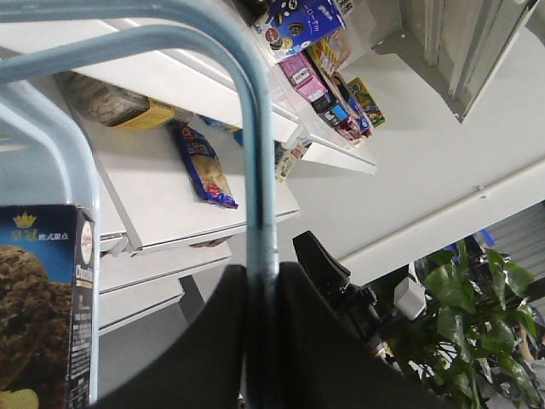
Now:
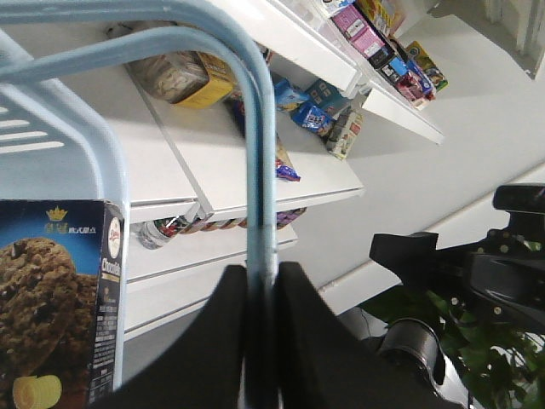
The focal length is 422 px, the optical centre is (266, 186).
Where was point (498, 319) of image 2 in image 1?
moved
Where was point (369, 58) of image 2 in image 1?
[312, 102]
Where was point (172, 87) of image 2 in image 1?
[108, 111]
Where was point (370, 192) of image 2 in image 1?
[306, 214]
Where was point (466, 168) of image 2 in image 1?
[396, 198]
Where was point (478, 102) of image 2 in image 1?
[411, 137]
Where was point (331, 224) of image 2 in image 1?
hidden
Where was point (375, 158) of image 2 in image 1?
[314, 181]
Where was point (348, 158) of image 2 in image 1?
[288, 181]
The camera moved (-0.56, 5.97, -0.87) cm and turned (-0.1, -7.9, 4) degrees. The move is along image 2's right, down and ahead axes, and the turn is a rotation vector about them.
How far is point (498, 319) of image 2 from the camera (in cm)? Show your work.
In image 1: it moved, so can't triangulate
Depth by eye: about 31.9 cm
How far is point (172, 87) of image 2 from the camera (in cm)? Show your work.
In image 1: (108, 111)
Lens distortion: small
Corrected for the turn = (108, 111) rotated by (0.1, 7.9, -4) degrees = (167, 122)
Parallax in y = 122 - 87 = 35 px
Pixels from centre = 122 - 186 = -64 px
Depth = (focal length * move down - pixels from centre * move ahead) / parallax = (422 * 5.97 - (-64) * (-0.87)) / 35 = (2519.34 - 55.68) / 35 = 2463.66 / 35 = 70.4 cm
